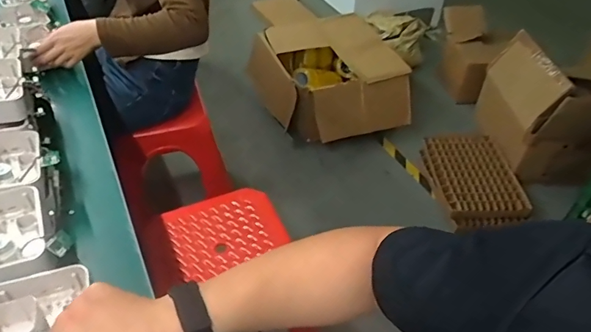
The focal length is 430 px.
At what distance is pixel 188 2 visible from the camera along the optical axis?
2.987ft

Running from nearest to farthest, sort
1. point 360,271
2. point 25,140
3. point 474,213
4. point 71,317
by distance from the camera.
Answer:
point 71,317 → point 360,271 → point 25,140 → point 474,213

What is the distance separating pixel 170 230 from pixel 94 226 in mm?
306

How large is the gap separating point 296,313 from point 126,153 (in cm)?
90.0

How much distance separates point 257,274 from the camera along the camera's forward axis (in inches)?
15.43

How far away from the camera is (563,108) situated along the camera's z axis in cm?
134.1

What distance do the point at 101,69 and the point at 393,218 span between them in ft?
3.732

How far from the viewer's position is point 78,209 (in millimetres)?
643

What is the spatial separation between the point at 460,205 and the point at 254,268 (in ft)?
4.161

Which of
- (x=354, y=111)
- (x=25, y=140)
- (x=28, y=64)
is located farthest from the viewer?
(x=354, y=111)

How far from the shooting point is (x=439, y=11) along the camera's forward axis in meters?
2.459

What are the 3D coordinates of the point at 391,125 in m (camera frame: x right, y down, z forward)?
(0.399, -0.169, 1.812)

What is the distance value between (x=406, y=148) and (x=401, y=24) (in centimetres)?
69.3

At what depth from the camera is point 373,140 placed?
1.833 m

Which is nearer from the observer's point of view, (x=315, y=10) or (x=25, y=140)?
(x=25, y=140)

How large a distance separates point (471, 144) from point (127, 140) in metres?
1.269

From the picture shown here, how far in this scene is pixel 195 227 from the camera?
93.2 cm

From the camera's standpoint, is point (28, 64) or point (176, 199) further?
point (176, 199)

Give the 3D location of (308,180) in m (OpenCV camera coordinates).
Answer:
(0.051, 0.059, 1.780)

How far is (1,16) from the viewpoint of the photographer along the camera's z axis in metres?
0.974

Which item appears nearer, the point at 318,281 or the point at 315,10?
the point at 318,281

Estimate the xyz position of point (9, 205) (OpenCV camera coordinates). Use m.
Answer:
(-0.363, 0.051, 0.550)

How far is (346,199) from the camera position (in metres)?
1.739
